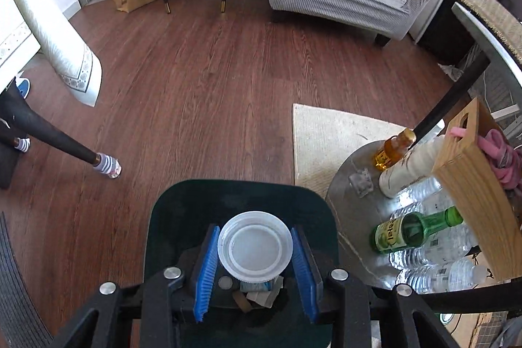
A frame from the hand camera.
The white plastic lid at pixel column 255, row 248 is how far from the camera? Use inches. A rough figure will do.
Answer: 4 in
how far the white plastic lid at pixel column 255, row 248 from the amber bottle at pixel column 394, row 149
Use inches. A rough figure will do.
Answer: 16 in
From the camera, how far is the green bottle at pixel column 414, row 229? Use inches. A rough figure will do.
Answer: 11 in
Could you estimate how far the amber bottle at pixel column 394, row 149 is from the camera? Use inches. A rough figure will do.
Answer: 15 in
